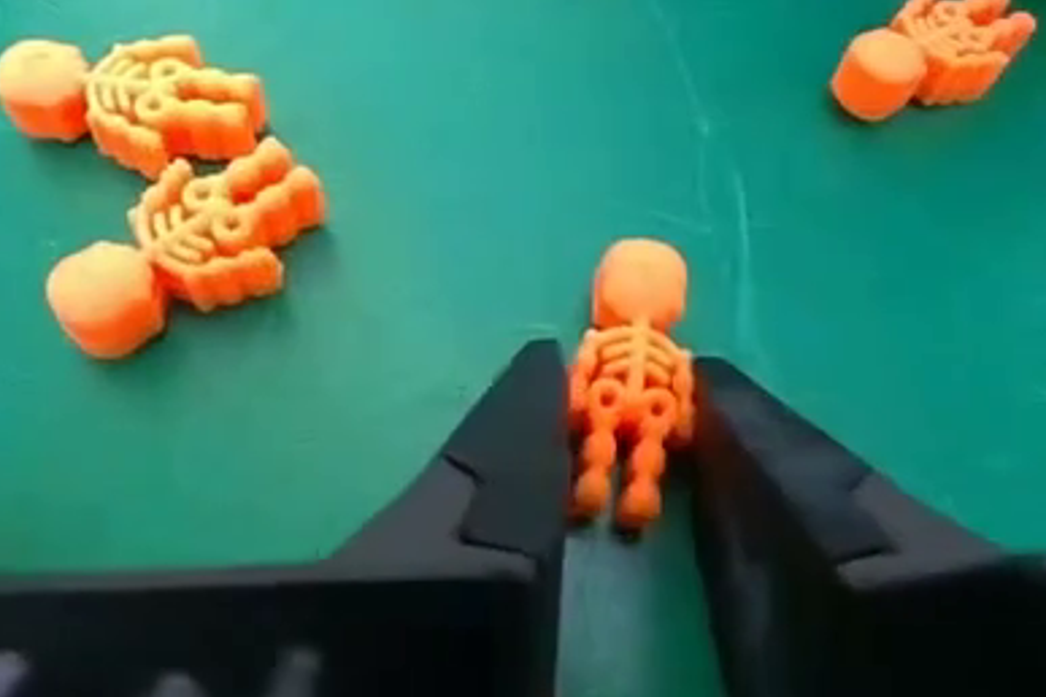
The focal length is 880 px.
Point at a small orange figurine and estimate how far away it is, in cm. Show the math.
Location: (633, 366)
Endpoints: (631, 241), (631, 530)
Size in pixels = 530 − 241 = 289 px
Physical size ≈ 3.4 cm
Distance from the camera = focal length × physical size / size in pixels = 880 × 3.4 / 289 = 10.4 cm
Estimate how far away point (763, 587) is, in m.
0.08
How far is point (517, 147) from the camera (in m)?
0.12
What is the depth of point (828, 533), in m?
0.07
